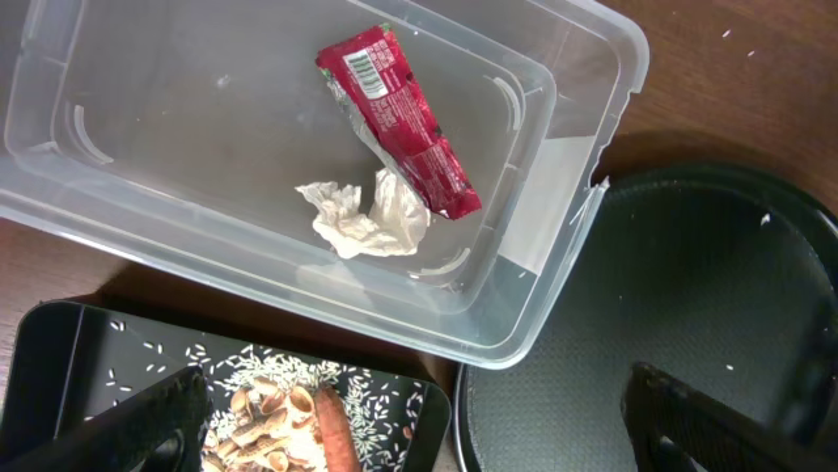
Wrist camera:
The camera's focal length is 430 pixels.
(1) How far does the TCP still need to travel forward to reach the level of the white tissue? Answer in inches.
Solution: 6.9 inches.
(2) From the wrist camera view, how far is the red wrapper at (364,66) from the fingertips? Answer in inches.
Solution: 9.0 inches.
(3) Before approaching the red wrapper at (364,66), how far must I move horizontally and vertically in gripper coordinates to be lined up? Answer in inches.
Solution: 1.4 inches left, 2.0 inches up.
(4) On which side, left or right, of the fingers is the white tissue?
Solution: Left.
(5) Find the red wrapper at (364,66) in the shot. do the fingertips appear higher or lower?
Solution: Lower.
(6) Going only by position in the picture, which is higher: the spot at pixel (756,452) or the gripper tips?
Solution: The gripper tips.
